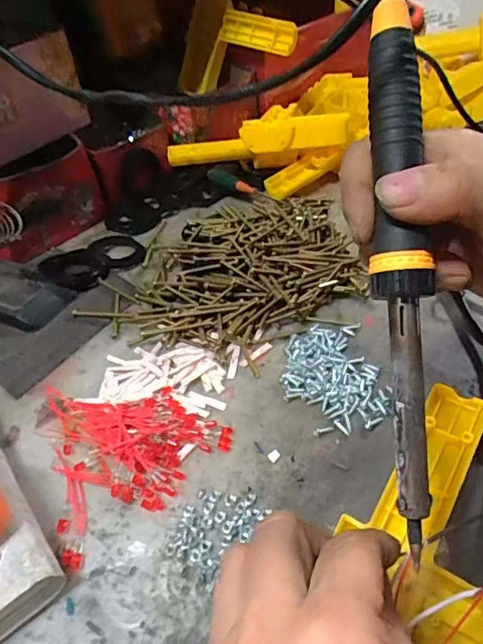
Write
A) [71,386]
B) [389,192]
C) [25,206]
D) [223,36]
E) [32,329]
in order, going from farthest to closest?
1. [223,36]
2. [25,206]
3. [32,329]
4. [71,386]
5. [389,192]

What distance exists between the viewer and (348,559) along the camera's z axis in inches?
5.75

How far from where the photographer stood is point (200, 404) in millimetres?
348

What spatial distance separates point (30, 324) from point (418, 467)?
1.124ft

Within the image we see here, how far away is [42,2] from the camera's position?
58.8 centimetres

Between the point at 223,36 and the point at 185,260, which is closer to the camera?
the point at 185,260

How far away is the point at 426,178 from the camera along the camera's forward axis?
0.568 ft

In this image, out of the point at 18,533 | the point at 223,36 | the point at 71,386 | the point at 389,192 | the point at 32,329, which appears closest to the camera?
the point at 389,192

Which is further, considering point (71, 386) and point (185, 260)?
point (185, 260)

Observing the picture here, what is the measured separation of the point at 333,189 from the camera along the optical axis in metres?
0.55

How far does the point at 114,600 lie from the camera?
10.25 inches

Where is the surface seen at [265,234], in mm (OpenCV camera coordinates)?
(22, -79, 450)

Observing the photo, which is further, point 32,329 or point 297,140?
point 297,140

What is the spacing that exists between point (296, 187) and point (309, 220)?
97 mm

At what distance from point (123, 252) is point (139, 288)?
0.07 metres

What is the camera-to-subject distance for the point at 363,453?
31.3 cm

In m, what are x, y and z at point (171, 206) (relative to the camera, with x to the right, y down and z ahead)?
(-0.078, -0.129, 0.556)

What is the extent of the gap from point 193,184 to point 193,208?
0.04 meters

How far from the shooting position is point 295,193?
55.4cm

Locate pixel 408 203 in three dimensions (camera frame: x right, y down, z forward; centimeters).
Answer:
(5.9, -4.2, 17.4)

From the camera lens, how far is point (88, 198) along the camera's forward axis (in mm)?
516

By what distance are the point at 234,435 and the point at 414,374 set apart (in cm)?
16.8
